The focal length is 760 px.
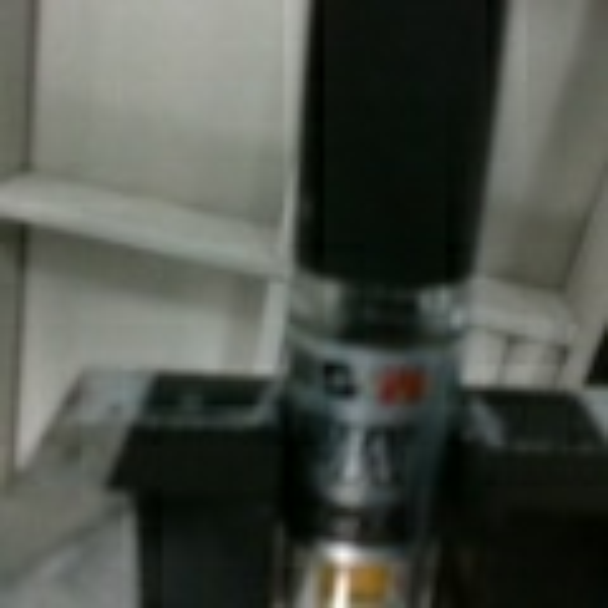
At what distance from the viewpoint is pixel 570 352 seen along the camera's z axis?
0.134 metres

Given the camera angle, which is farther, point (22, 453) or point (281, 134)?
point (22, 453)

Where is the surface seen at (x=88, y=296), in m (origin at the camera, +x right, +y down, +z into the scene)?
(-0.050, -0.007, 0.161)

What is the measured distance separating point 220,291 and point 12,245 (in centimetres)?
4.1

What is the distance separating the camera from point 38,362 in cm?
16.7

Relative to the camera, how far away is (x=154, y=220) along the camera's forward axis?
14.0cm

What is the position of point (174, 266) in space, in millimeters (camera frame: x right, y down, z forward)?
(-31, -13, 156)

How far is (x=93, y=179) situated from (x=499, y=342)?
0.084 meters

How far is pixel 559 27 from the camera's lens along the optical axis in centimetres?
13.4

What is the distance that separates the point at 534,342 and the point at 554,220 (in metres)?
0.024

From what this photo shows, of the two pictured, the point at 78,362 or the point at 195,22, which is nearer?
the point at 195,22

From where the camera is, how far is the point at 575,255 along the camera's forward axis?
5.72 inches

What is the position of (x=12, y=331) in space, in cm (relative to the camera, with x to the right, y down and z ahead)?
(-6.6, 0.1, 16.1)

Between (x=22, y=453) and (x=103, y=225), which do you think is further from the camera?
(x=22, y=453)

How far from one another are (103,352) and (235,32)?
0.071m

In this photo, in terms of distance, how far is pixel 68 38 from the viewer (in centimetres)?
14.3

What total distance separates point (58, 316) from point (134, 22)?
0.201 ft

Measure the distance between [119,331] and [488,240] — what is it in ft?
0.258

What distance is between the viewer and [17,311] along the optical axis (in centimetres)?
16.1

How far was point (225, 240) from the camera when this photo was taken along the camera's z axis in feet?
0.451

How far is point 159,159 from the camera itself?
14.8cm
